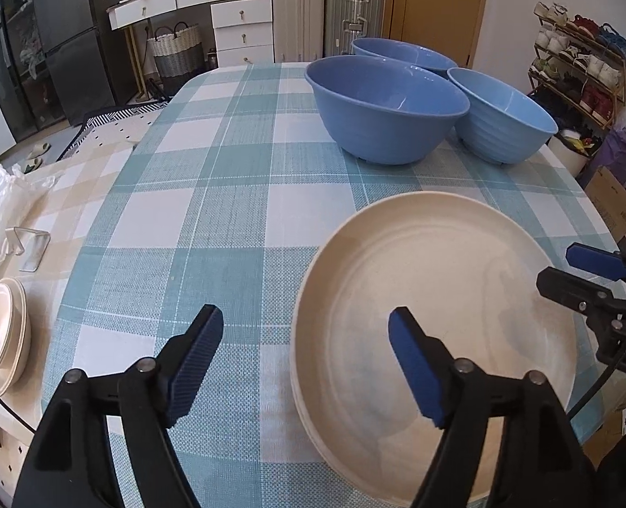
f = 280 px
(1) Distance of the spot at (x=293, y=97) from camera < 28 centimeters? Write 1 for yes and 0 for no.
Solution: 0
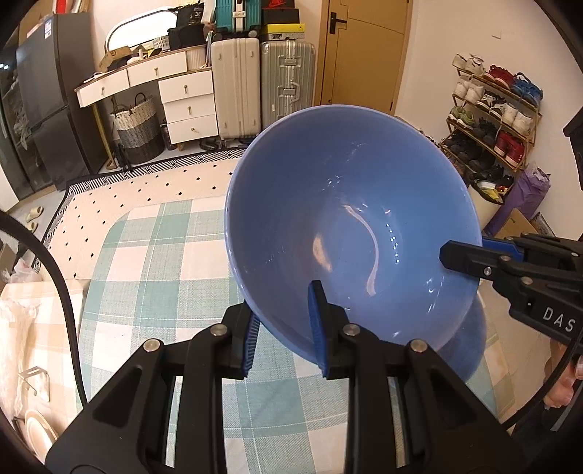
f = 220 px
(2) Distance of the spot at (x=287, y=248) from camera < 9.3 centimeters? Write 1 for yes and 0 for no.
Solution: 0
